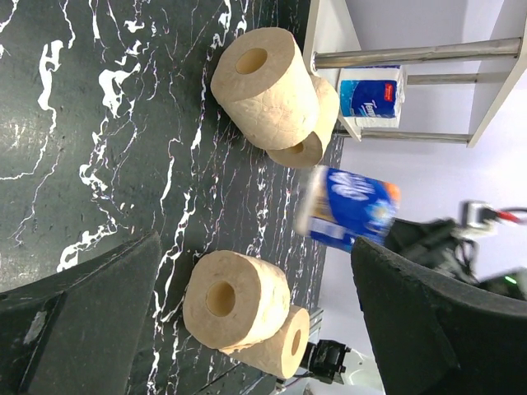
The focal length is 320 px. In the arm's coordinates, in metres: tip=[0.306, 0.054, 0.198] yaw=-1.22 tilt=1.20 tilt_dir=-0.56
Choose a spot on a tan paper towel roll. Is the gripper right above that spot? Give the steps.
Tan paper towel roll: at (260, 84)
Going straight down, the gripper lands at: (27, 195)
Gap right in the image ≈ 0.215 m
Gap up in the image ≈ 0.087 m
Image right, in the arm's axes = (cos(yaw), sin(yaw)) = (cos(-1.22), sin(-1.22)) = (0.344, -0.939)
Image up, in the arm's axes = (-sin(yaw), cos(yaw)) = (0.939, 0.344)
Move = gap right * image right + gap up * image up = 0.215 * (0.344, -0.939) + 0.087 * (0.939, 0.344) = (0.156, -0.172) m
New position = tip + move = (0.306, 0.054) + (0.156, -0.172) = (0.462, -0.118) m
Length of the move = sqrt(0.156^2 + (-0.172)^2) = 0.232 m
Lined up (within 0.02 m)? 0.232 >= 0.02, so no
